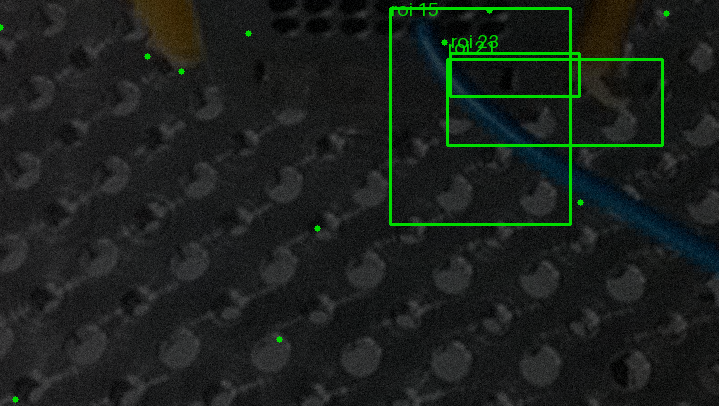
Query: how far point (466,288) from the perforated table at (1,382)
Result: 10.3 cm
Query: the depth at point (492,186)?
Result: 25.6 cm
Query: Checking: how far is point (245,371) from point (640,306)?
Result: 9.0 cm
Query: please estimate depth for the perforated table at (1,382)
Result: 23.9 cm
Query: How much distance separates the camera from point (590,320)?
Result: 24.5 cm
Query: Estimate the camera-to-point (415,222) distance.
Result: 25.3 cm
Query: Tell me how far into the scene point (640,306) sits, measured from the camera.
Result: 24.6 cm
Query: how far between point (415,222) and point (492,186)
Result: 2.0 cm
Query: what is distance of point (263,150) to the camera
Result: 25.8 cm
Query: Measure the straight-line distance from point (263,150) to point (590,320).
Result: 8.5 cm
